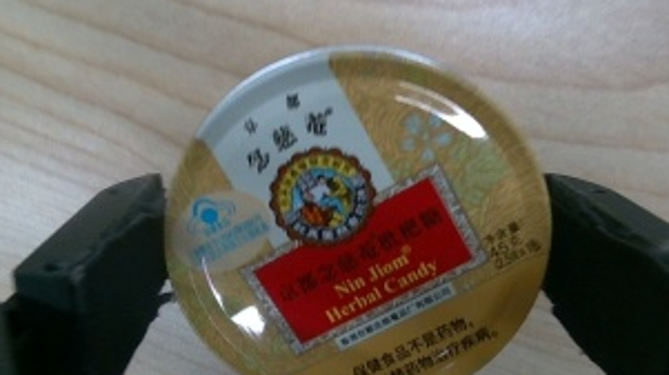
How much jaw opening does the candy tin require (m)? Number only.
Answer:
0.062
The candy tin — depth (m)? Number only.
Answer:
0.076
